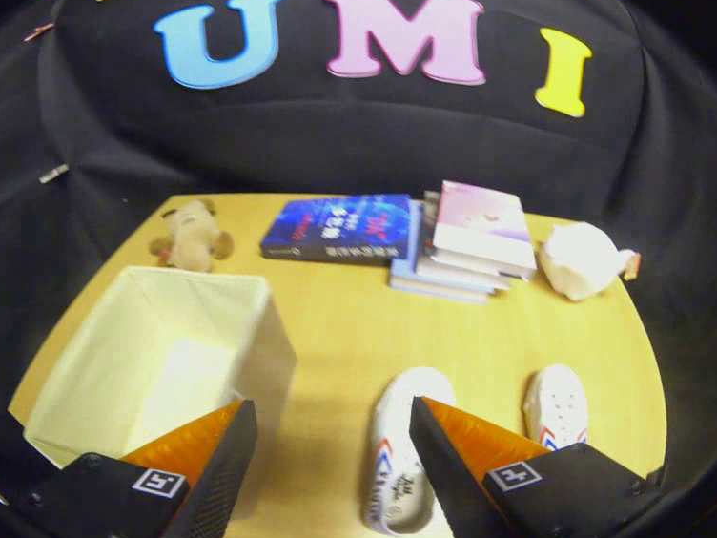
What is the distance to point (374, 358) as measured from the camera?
397 mm

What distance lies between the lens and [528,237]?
0.46 metres

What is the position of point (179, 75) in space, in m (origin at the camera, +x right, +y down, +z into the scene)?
(-0.442, -0.583, 0.557)

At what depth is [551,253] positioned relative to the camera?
1.536ft

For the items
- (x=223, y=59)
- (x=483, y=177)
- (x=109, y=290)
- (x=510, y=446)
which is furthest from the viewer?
(x=483, y=177)

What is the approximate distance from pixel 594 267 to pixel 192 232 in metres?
0.73

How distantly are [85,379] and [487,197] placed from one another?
0.72 metres

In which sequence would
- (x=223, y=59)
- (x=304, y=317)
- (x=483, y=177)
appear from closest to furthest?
(x=304, y=317)
(x=223, y=59)
(x=483, y=177)

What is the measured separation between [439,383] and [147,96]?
102.1 cm

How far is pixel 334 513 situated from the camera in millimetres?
225

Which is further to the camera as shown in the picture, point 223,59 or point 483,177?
point 483,177

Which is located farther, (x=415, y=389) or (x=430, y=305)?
(x=430, y=305)

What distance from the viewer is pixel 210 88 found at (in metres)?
0.60

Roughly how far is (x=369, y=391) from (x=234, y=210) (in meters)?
0.62

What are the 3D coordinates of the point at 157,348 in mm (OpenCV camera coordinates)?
(-278, 126, 359)

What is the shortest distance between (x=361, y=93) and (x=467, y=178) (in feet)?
1.19

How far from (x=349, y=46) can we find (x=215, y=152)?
0.47m

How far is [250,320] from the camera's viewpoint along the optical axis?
23.6cm

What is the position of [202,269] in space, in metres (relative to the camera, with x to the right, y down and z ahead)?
(-0.283, -0.001, 0.521)

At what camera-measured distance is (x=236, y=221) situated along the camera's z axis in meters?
0.69

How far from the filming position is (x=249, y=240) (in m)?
0.62

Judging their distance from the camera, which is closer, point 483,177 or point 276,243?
point 276,243

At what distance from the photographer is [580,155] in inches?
26.38
